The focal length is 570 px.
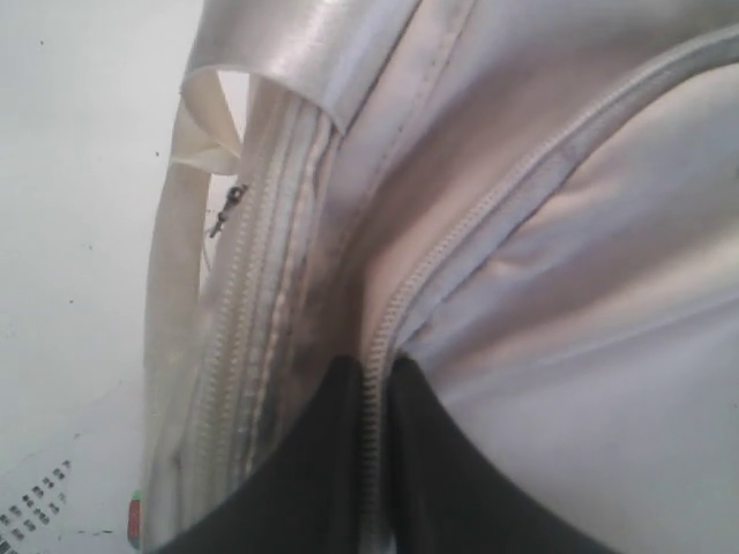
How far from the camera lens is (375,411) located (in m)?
0.099

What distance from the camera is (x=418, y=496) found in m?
0.072

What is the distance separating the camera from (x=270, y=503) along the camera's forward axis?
69mm

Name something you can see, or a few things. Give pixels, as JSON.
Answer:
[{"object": "grey zipper", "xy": [484, 218]}]

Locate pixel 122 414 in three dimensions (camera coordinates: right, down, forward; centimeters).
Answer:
(-9.4, 6.2, 22.0)

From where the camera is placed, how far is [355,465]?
7.9 cm

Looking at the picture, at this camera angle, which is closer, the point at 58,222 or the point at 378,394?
the point at 378,394

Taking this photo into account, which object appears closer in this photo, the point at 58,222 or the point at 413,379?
the point at 413,379

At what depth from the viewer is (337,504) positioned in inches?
2.79

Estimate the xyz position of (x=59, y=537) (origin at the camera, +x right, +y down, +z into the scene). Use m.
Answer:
(-0.112, 0.103, 0.208)

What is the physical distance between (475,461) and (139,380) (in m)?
0.178

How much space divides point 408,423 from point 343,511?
25 mm

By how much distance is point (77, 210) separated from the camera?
0.226m

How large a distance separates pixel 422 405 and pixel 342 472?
0.072ft

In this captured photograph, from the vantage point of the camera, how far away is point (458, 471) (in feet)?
0.252

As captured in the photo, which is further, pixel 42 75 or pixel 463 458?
pixel 42 75

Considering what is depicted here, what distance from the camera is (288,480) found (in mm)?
74

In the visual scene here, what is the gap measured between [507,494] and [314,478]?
25 millimetres
